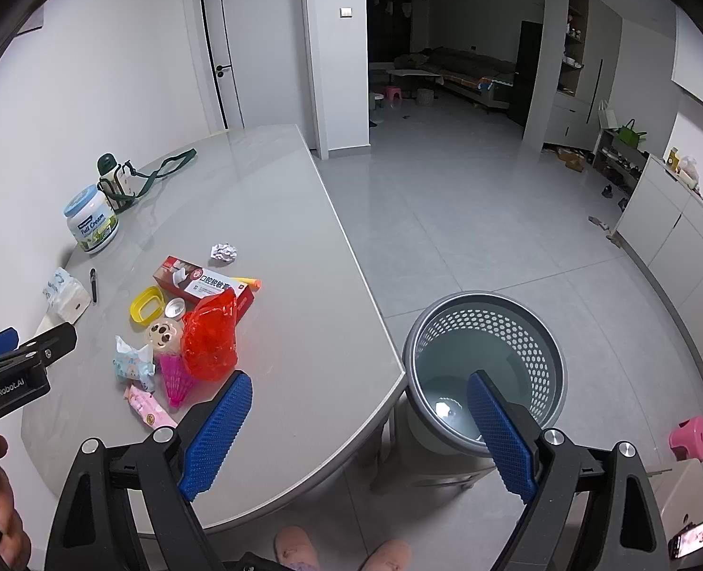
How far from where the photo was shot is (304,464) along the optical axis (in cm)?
27.9

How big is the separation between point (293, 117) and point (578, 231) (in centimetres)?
252.7

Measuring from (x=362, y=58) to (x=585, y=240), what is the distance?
84.31 inches

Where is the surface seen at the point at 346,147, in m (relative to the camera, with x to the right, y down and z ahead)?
(-0.051, -1.208, 2.355)

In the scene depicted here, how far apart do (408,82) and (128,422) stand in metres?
5.188

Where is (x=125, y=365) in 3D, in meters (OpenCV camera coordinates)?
(-0.325, 0.107, 0.312)

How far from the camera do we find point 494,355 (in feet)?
1.657

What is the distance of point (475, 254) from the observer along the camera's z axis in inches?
59.89

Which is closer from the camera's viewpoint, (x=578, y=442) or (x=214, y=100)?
(x=578, y=442)

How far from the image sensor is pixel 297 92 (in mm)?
2065

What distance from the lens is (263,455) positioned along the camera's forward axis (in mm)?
286

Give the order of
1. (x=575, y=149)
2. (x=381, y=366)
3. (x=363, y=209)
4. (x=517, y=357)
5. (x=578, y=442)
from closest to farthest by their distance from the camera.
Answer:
(x=381, y=366) → (x=517, y=357) → (x=578, y=442) → (x=363, y=209) → (x=575, y=149)

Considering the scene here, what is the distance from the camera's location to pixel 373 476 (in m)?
0.851

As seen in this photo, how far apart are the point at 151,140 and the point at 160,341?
1.585 m

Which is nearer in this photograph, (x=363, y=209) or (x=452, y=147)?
(x=363, y=209)

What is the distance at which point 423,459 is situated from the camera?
49.1cm

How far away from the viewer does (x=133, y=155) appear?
1078mm

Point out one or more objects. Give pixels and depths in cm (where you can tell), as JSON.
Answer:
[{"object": "pink stool", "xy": [690, 436]}, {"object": "grey perforated bin", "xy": [486, 368]}, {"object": "red bag", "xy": [210, 340], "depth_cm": 30.0}]
